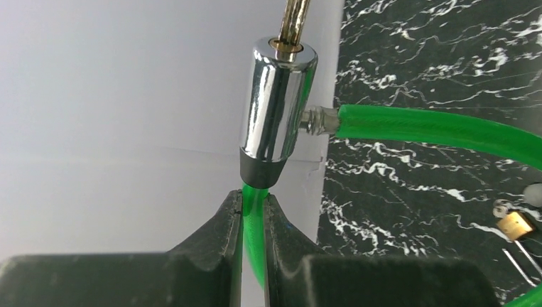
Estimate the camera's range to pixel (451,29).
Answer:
48.4 cm
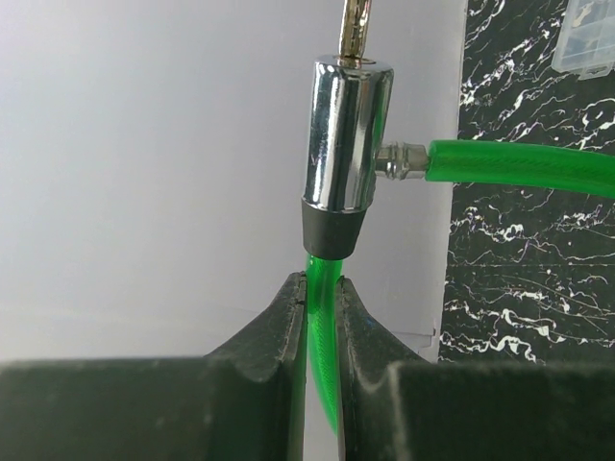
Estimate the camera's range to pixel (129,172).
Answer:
69.8 cm
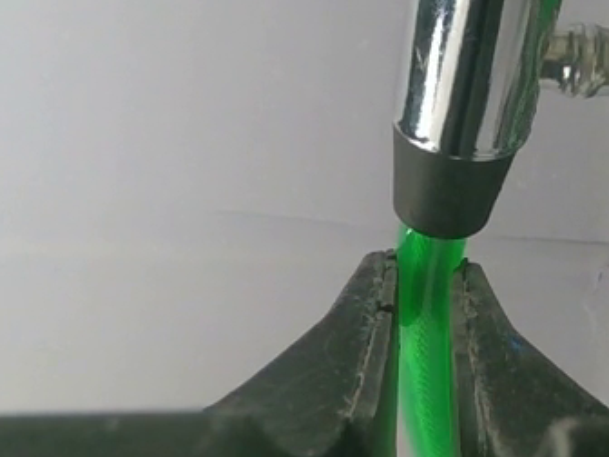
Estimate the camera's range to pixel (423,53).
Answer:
11.4 cm
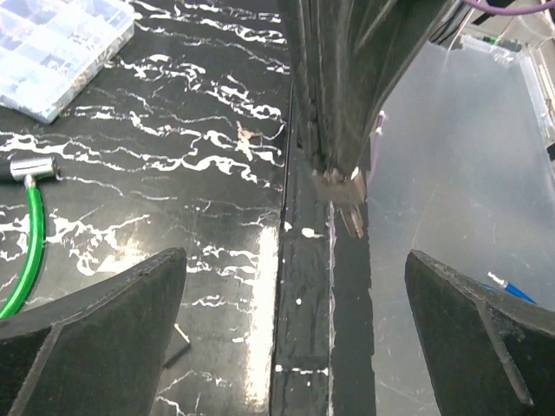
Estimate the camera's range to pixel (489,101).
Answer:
70.3 cm
